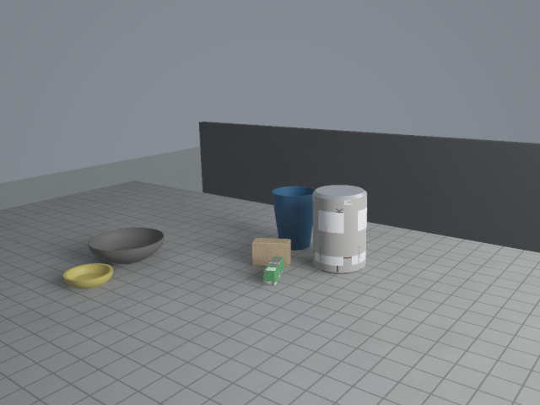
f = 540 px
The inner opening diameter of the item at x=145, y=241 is 4 inches.
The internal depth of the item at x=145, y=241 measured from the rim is 1 inch.
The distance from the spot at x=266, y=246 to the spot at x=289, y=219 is 3 inches.
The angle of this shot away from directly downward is 76 degrees.
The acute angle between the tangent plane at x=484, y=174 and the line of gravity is 0 degrees.
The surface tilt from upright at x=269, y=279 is 0 degrees.
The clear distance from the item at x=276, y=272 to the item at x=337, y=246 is 2 inches.
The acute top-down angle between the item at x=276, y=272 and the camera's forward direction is 16 degrees.
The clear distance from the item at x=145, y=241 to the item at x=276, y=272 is 7 inches.
